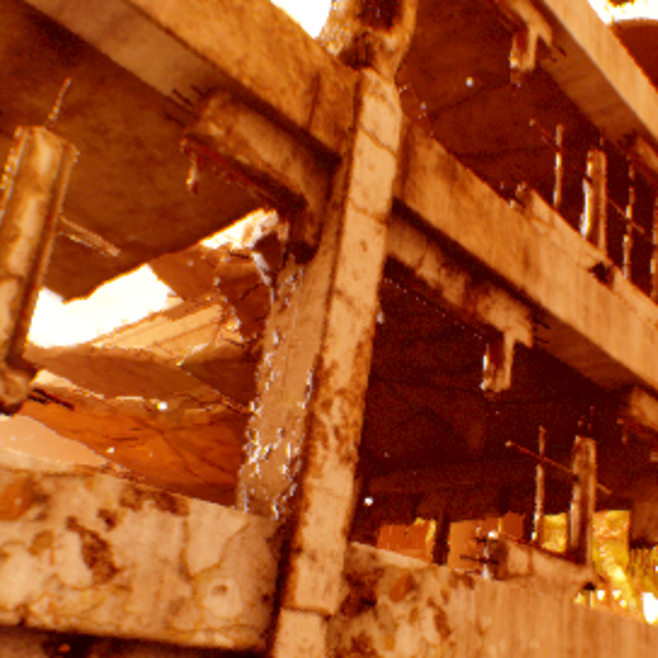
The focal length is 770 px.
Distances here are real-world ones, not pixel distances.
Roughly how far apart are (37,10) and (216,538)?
9.95 ft

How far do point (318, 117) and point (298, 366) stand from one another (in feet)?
5.15

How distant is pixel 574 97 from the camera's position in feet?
27.6

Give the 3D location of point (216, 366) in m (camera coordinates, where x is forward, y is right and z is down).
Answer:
(10.00, -1.37, 0.53)

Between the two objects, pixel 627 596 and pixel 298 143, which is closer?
pixel 298 143

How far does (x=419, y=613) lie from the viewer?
15.3ft

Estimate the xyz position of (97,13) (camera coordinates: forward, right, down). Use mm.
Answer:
(4344, -1139, -1566)

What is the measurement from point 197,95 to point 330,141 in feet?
2.70

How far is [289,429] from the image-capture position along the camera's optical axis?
4428mm

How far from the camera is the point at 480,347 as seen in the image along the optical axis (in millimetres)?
7901

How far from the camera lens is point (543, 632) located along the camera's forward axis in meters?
5.47

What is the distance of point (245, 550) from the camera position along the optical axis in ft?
12.9

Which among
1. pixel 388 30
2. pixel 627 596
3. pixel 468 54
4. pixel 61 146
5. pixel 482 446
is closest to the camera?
pixel 61 146

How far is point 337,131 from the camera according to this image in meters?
5.10

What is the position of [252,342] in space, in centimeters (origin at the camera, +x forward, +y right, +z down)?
(978, -89, 22)

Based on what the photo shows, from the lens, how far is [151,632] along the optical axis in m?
3.49

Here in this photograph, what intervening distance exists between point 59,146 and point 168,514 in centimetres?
180

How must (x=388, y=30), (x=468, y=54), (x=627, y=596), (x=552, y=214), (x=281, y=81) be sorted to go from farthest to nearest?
(x=627, y=596) > (x=468, y=54) > (x=552, y=214) > (x=388, y=30) > (x=281, y=81)

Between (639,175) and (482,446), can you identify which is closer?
(639,175)

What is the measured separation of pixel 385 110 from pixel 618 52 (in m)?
4.39

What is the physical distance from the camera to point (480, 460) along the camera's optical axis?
1038 centimetres

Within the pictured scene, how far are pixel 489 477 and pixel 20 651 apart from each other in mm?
7741

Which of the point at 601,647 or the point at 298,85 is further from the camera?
the point at 601,647
